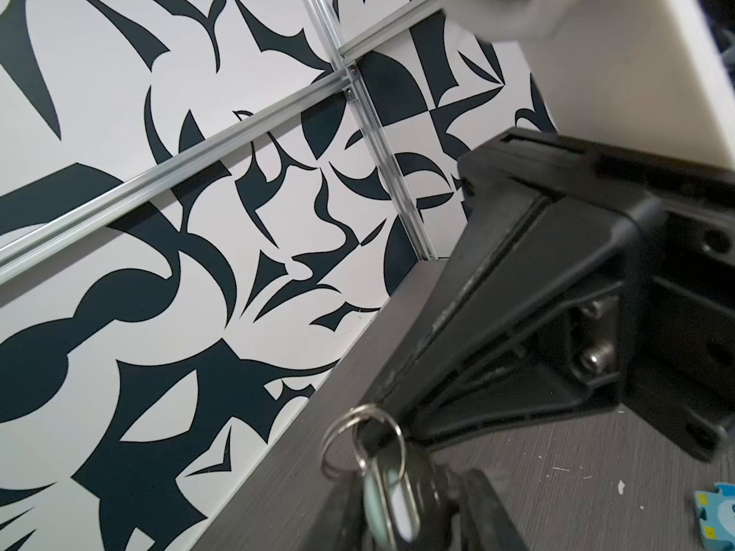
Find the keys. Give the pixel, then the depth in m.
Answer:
(419, 499), 0.080 m

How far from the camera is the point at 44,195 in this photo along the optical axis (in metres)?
0.490

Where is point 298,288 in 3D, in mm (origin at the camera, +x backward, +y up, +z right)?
(-724, -23, -125)

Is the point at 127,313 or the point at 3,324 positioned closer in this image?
the point at 3,324

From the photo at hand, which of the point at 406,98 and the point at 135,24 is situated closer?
the point at 135,24

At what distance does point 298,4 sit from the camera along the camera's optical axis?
28.39 inches

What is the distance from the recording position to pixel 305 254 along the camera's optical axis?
73.7cm

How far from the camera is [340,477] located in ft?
0.285

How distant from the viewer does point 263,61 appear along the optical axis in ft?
2.218

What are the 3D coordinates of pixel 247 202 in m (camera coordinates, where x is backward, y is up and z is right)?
(-0.660, 0.116, -0.197)

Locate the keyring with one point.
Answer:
[363,443]

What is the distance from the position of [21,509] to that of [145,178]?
39.2cm

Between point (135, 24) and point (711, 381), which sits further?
point (135, 24)

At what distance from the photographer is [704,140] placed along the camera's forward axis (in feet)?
0.245

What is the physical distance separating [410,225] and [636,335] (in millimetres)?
835

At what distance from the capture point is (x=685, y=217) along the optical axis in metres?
0.078

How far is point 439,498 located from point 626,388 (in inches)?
2.65

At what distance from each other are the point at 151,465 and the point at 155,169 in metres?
0.388

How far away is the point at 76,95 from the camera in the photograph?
0.510m
